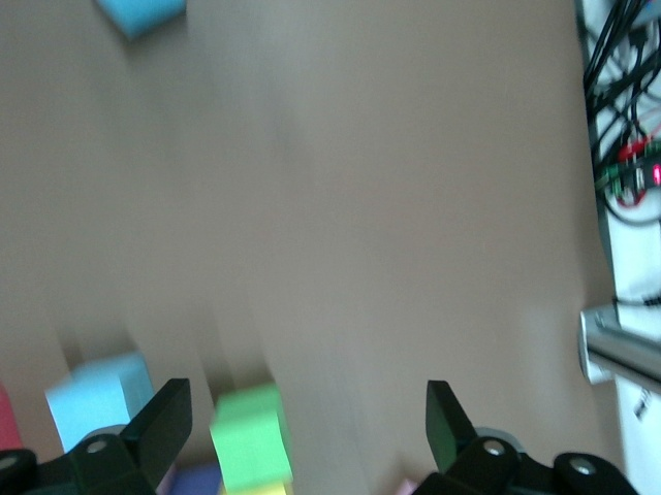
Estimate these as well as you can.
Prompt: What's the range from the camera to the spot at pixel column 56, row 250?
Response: 14.4 in.

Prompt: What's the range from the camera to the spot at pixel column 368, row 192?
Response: 15.7 in.

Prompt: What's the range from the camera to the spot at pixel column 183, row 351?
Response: 15.4 in.

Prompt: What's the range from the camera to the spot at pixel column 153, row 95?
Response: 14.3 in.

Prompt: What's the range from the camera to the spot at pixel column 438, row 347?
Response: 16.8 in.

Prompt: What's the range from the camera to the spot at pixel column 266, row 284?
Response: 15.6 in.

